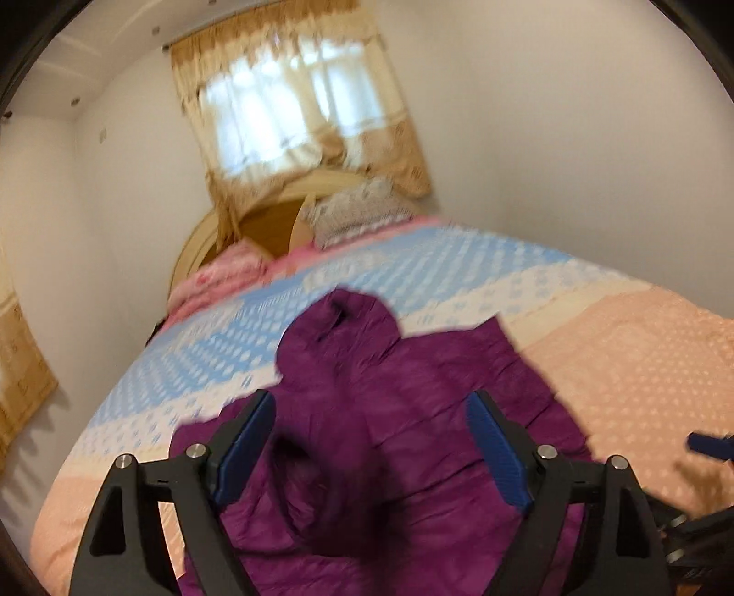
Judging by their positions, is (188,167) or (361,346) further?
(188,167)

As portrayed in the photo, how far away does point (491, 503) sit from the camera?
0.553 feet

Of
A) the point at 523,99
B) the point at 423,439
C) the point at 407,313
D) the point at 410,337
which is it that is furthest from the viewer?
the point at 523,99

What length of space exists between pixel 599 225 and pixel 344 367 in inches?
55.59

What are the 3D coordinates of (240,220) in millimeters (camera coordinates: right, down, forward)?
(-819, -604, 1590)

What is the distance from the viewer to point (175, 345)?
0.89 m

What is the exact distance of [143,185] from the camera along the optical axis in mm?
1376

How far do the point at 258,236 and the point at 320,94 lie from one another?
1.05 m

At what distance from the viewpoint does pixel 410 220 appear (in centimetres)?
152.6

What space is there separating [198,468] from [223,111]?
2053 millimetres

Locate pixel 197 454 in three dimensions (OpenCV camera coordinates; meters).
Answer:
(-0.050, 0.040, 0.063)

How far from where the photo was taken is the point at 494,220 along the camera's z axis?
1923 mm

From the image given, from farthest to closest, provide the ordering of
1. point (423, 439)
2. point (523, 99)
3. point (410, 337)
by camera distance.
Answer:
point (523, 99), point (410, 337), point (423, 439)

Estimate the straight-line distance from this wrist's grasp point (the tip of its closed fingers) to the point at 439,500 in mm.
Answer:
141

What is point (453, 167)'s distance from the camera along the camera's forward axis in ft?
5.67

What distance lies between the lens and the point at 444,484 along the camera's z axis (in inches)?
7.93

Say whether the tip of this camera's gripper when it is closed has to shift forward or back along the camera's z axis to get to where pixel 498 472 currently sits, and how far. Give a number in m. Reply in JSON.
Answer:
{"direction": "back", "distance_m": 0.056}

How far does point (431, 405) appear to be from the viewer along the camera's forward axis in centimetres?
29.3

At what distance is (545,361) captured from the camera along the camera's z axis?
0.31 meters

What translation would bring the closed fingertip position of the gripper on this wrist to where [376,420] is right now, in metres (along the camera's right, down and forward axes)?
(0.008, 0.083, 0.175)

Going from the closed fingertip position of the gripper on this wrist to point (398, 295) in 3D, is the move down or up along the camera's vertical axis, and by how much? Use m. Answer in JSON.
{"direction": "up", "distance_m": 0.083}

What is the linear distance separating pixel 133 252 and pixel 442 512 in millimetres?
2376

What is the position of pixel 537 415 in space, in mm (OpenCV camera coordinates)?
(154, 91, 216)

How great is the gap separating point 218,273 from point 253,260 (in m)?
0.20

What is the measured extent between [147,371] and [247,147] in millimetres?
1412

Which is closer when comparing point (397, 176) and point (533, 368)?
point (533, 368)

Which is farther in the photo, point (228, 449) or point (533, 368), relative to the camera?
point (533, 368)
